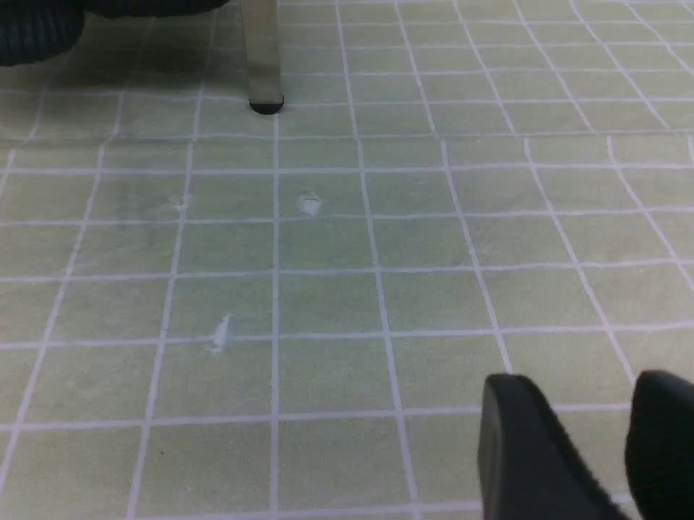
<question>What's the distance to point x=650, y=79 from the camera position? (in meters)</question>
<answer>It's 0.456m away.</answer>
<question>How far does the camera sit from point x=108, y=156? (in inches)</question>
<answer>About 14.9in from the camera.</answer>
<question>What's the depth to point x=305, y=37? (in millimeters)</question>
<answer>495mm, roughly.</answer>
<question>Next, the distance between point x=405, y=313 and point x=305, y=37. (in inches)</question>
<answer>Around 11.1in.</answer>
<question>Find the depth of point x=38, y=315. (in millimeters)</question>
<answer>That's 289mm.</answer>
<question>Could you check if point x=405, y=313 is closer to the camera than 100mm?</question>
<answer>no</answer>
